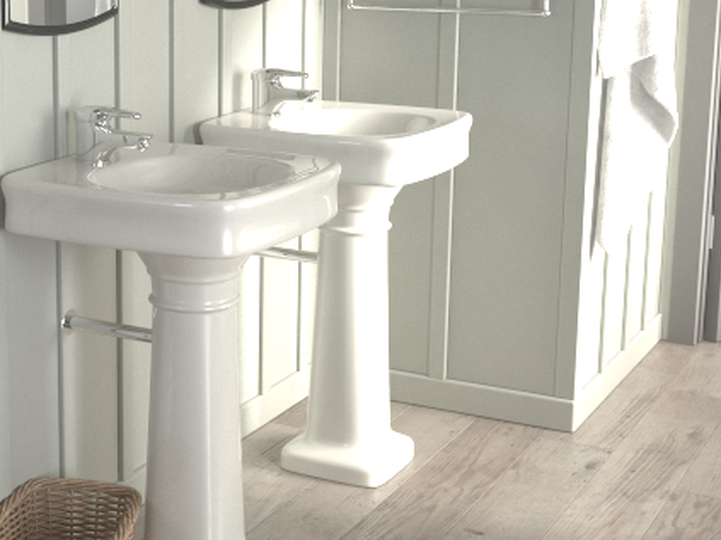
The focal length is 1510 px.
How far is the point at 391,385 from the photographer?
4.45m

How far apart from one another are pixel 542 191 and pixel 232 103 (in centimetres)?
89

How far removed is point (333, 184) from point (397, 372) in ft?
4.64

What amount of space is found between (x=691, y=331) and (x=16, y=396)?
2.69m

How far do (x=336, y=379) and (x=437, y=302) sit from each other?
605mm

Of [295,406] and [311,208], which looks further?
[295,406]

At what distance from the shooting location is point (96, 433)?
3.41 m

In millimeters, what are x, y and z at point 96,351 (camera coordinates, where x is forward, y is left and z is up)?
(3369, 594, -187)

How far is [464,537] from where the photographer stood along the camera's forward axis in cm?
355

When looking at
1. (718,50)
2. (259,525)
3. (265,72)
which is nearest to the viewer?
(259,525)

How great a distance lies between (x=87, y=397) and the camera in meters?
3.36

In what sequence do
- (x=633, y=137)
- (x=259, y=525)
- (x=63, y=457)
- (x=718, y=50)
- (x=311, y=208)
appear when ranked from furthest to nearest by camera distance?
(x=718, y=50), (x=633, y=137), (x=259, y=525), (x=63, y=457), (x=311, y=208)

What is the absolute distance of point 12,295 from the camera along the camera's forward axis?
304cm

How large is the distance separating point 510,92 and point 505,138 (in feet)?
0.41

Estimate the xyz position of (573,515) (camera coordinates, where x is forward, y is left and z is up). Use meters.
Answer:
(3.71, -0.49, -0.58)

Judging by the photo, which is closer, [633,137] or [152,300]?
[152,300]

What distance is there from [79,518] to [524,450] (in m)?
1.37

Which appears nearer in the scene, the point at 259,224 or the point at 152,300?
the point at 259,224

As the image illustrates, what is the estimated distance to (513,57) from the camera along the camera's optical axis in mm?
4109

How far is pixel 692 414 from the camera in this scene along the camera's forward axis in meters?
4.46

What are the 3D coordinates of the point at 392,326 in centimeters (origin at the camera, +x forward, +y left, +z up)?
(442, -9, -16)

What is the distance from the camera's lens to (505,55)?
13.5 ft

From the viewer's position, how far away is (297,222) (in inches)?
116
